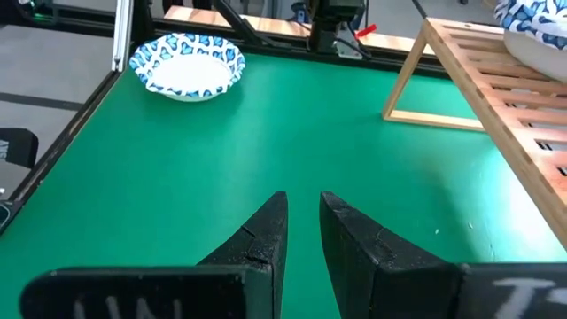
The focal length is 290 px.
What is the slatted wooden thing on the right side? A wooden rack
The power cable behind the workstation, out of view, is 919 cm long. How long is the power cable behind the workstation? The power cable is 919 cm long.
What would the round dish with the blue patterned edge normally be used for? Holding or serving food
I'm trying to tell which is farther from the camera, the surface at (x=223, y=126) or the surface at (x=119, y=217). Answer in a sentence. Given the surface at (x=223, y=126) and the surface at (x=119, y=217), the farther one from the lens is the surface at (x=223, y=126).
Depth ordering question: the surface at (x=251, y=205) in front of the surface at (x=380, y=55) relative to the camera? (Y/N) Y
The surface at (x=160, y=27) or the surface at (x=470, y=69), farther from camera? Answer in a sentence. Between the surface at (x=160, y=27) and the surface at (x=470, y=69), the object deeper in the scene is the surface at (x=160, y=27).
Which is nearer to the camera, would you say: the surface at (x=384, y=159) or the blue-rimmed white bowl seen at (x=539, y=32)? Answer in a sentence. Of the surface at (x=384, y=159) and the blue-rimmed white bowl seen at (x=539, y=32), the camera is closer to the blue-rimmed white bowl seen at (x=539, y=32).
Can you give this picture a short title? Robot Gripper Over a Green Table
